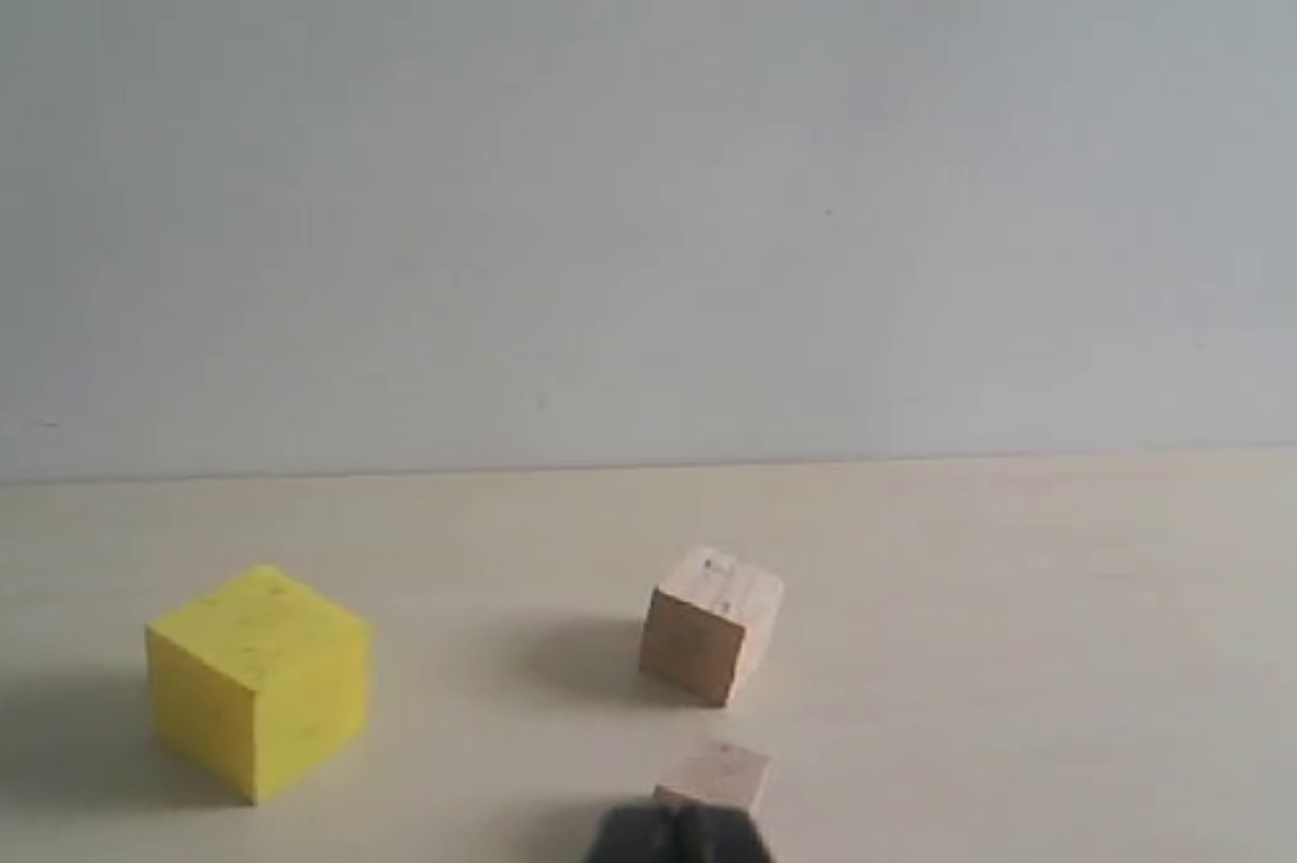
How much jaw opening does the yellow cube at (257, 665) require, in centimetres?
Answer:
9.1
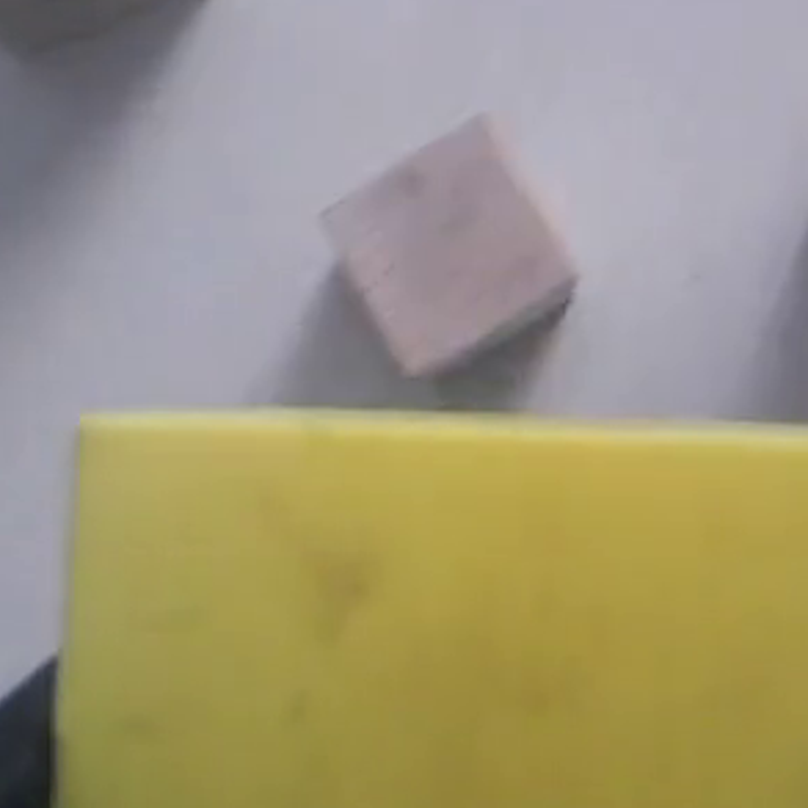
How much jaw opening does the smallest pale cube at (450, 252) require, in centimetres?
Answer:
3.9
